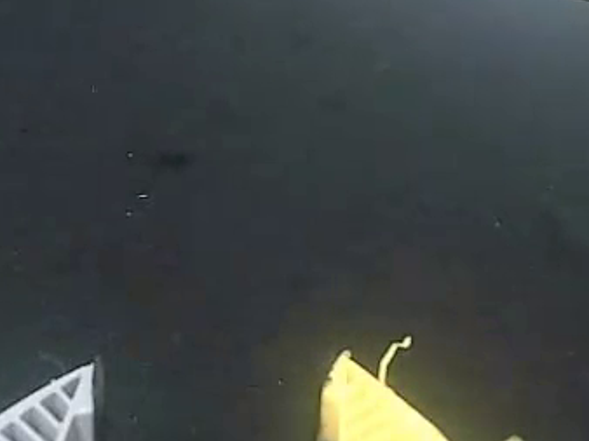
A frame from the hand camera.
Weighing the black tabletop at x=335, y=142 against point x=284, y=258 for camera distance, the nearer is point x=284, y=258.
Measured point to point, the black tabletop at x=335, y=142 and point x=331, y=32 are 0.085 m apart.
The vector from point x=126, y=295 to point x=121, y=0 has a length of 0.170 m.
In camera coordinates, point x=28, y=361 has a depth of 0.217 m.
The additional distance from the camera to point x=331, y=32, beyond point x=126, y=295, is 0.151 m.
